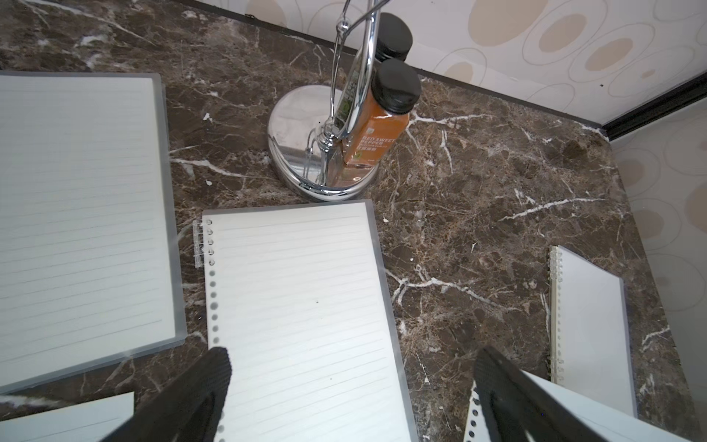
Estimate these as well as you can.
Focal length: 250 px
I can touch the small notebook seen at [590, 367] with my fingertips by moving 33.9 cm to the right, 24.2 cm down and 16.1 cm forward.
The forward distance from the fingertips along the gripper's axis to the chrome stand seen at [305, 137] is 23.6 cm.
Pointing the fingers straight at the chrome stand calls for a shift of 5.2 cm to the left and 3.9 cm up.
